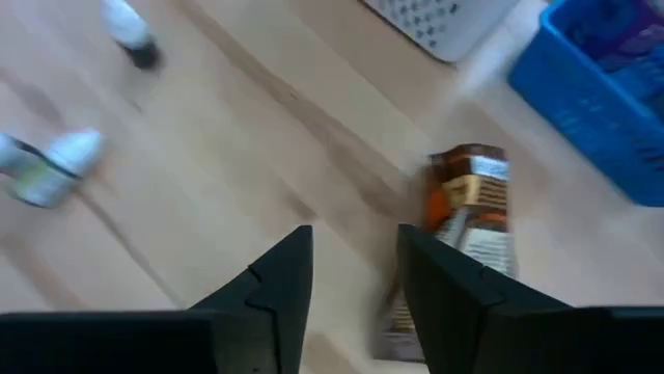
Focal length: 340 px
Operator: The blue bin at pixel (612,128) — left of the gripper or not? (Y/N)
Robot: N
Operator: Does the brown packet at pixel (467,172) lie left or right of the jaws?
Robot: Easy: right.
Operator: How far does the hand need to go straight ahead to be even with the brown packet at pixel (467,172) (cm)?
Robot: Close to 6.9 centimetres.
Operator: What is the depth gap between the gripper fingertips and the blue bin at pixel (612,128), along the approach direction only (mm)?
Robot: Approximately 104 millimetres.
